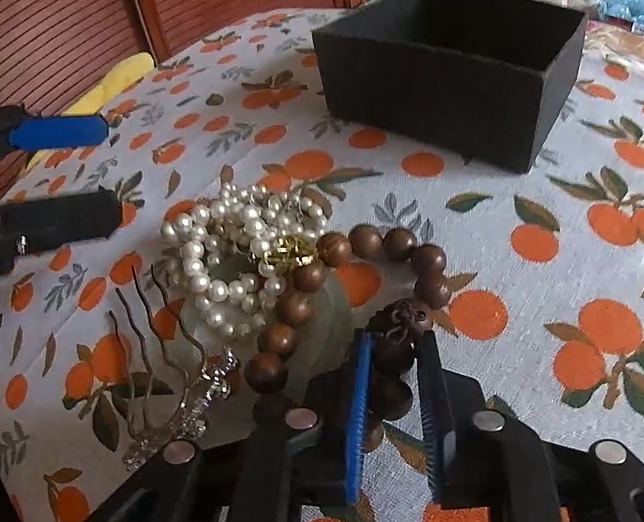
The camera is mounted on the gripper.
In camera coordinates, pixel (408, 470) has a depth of 0.109 metres.
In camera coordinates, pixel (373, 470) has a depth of 0.112 metres.
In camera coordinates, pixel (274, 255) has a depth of 0.147 metres.
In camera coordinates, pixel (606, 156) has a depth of 0.170 metres.
